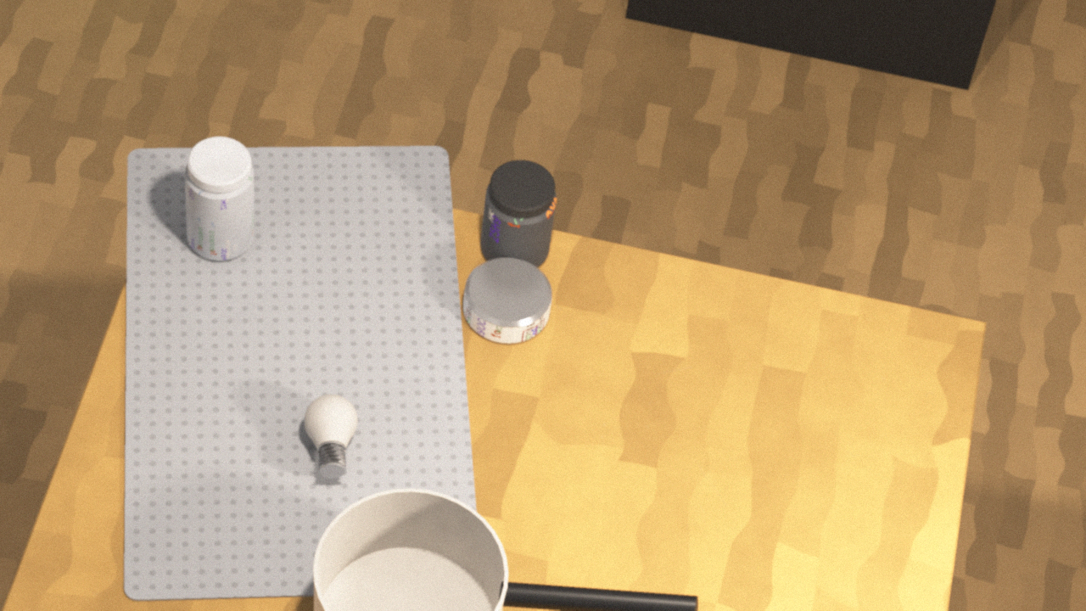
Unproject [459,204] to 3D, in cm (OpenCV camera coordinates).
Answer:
(-10.8, -13.0, 362.3)

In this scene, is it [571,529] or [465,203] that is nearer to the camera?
[571,529]

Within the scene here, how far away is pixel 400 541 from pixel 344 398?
151 millimetres

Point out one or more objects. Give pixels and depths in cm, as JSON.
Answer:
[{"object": "bulb", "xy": [331, 432], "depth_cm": 258.2}, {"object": "jar", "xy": [219, 198], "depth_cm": 265.5}]

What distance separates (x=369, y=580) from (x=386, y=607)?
0.032 metres

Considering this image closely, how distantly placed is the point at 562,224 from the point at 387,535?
1.139m

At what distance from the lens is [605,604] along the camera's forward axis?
2.420 m

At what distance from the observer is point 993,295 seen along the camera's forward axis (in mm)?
3610

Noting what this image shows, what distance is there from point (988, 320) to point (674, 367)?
98.0cm

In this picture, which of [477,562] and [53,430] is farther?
[53,430]

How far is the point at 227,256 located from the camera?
2.729m

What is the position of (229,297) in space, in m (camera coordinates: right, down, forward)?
(-0.304, -0.008, 2.713)

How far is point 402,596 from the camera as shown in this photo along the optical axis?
99.47 inches

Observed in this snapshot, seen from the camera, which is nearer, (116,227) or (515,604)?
(515,604)

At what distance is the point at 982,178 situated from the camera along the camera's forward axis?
372.6 cm

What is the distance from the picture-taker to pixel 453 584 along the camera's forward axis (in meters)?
2.539

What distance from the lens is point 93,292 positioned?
3.491 metres

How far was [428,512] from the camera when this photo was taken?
98.80 inches
